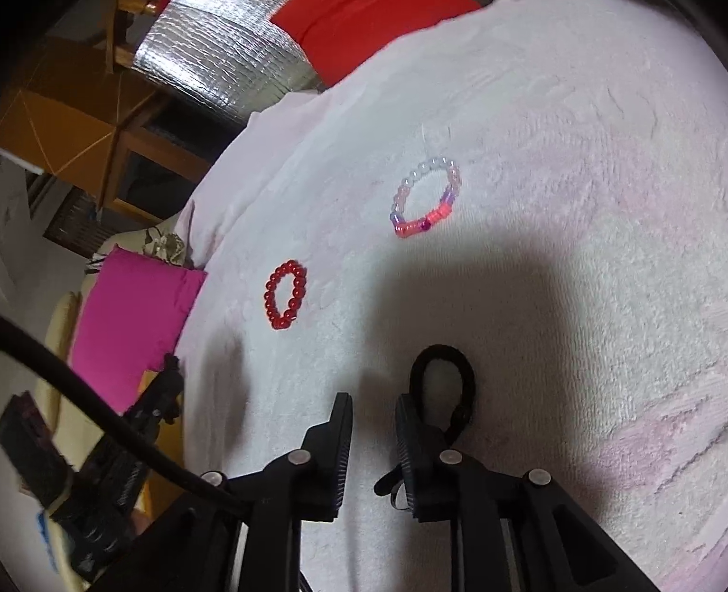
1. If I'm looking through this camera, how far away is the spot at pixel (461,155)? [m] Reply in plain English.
Depth: 0.160 m.
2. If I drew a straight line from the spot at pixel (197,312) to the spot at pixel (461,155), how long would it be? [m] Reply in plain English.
Best guess: 0.478 m.
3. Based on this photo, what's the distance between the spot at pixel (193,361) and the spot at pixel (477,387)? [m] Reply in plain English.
Straight line: 0.410 m.
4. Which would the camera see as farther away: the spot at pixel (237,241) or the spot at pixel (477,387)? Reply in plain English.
It's the spot at pixel (237,241).
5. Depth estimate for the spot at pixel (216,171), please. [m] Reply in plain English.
It's 0.546 m away.
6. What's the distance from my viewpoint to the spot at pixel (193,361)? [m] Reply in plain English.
I'd say 0.377 m.
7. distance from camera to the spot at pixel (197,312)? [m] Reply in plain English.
Somewhere near 0.460 m.
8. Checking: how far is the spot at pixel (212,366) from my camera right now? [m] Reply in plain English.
Depth: 0.312 m.
